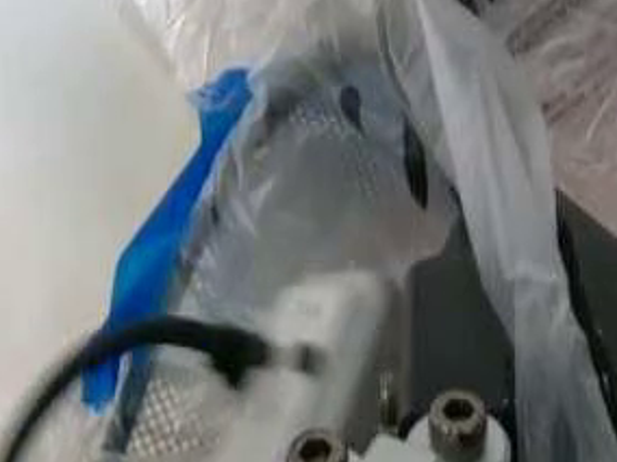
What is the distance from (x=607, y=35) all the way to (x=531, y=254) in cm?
28.0

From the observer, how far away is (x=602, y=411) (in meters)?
0.091

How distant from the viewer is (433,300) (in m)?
0.109

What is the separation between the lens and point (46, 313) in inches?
26.25

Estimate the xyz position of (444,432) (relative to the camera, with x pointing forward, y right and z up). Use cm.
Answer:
(8.6, 1.7, -1.9)

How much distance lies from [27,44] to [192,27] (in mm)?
184

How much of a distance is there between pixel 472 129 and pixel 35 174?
0.510m

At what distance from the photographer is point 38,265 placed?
2.086 feet

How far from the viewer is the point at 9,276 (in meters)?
0.650

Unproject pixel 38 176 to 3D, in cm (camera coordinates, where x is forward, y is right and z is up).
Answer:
(57.9, -20.0, 3.1)

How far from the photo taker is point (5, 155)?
22.67 inches

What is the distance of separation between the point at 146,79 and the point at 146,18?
11.9cm

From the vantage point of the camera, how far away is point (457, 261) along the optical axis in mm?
116

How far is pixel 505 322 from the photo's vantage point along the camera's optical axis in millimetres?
104

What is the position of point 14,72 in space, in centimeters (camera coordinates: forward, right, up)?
(53.1, -19.9, 8.3)

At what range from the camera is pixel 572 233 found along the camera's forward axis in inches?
4.51
